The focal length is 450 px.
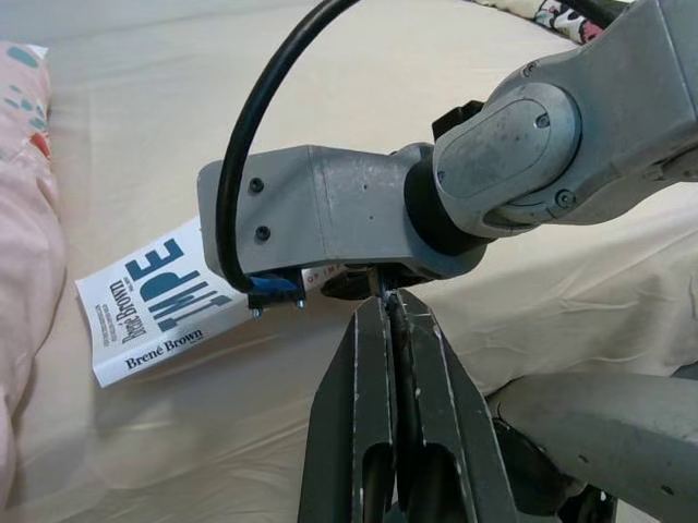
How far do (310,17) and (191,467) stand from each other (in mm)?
241

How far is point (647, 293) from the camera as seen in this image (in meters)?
0.325

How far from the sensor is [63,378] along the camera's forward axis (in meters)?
0.251

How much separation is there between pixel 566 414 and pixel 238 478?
22.5 centimetres

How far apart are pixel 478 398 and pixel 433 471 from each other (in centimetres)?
1.5

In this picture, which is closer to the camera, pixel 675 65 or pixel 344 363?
pixel 344 363

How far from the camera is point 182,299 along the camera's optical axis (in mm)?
276

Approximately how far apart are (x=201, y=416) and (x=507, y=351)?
0.645ft

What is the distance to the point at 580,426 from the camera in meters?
0.301

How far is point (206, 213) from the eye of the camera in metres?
0.162

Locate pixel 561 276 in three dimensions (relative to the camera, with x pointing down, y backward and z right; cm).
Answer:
(0.9, -30.9, 14.3)

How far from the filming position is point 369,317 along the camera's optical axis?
0.091 metres

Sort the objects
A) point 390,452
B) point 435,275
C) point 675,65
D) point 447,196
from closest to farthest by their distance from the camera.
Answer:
point 390,452 < point 675,65 < point 447,196 < point 435,275

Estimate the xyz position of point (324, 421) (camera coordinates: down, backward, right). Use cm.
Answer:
(2.5, -7.1, -0.5)

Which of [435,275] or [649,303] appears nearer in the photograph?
[435,275]

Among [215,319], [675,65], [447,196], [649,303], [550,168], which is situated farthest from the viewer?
[649,303]

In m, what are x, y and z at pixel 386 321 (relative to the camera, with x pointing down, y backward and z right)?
(0.012, -0.090, 0.007)

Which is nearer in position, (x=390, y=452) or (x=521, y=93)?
(x=390, y=452)

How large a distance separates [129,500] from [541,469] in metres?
0.276

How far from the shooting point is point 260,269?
16.1 cm

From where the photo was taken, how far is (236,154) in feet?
0.448

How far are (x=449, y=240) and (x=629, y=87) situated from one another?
7.7 centimetres

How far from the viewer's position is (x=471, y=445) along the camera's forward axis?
66 mm
